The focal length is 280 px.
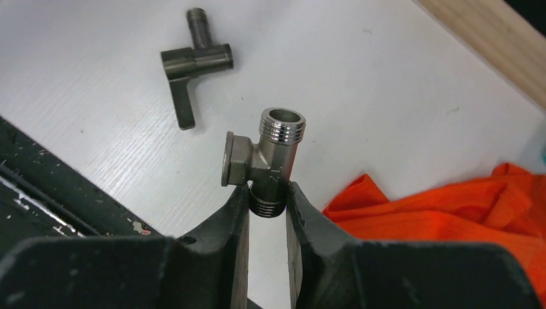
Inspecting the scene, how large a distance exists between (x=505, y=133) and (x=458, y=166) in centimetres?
7.4

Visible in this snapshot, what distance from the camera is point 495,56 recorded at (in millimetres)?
310

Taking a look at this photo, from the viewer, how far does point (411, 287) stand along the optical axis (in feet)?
0.100

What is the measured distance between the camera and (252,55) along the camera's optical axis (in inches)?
11.40

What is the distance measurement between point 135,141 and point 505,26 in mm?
386

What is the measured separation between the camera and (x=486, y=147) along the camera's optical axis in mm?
327

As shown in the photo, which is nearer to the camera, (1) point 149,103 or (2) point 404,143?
(1) point 149,103

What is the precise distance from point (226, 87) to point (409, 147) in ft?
0.698

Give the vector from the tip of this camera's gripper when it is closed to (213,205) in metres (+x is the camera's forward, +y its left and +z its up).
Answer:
(0.135, 0.058, -0.035)

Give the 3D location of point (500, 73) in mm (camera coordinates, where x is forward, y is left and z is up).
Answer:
(326, -271, 97)

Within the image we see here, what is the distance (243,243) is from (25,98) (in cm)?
30.2

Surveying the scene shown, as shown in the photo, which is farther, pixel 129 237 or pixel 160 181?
pixel 160 181

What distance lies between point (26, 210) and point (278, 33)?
300 millimetres

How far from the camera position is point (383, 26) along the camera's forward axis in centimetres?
30.9

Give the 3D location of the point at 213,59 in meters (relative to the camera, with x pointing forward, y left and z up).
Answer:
(0.262, 0.055, 0.090)

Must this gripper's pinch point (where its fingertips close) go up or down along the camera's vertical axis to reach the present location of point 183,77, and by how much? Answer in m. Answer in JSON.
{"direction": "up", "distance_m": 0.090}

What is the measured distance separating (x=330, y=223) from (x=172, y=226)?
228 mm

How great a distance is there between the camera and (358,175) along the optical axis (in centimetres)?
30.6

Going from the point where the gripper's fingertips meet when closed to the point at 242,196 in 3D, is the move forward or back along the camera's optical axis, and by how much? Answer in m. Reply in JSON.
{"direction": "back", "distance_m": 0.032}

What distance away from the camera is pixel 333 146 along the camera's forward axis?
30.2 centimetres

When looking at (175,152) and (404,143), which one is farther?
(404,143)

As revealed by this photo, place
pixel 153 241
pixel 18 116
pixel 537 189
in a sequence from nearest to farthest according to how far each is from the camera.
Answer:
pixel 153 241 < pixel 18 116 < pixel 537 189

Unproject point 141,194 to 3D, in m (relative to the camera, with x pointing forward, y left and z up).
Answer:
(0.275, 0.129, -0.039)

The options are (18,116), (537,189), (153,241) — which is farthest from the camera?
(537,189)

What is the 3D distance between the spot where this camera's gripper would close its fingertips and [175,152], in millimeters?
162

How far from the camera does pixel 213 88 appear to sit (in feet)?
0.932

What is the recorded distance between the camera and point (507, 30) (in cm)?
27.8
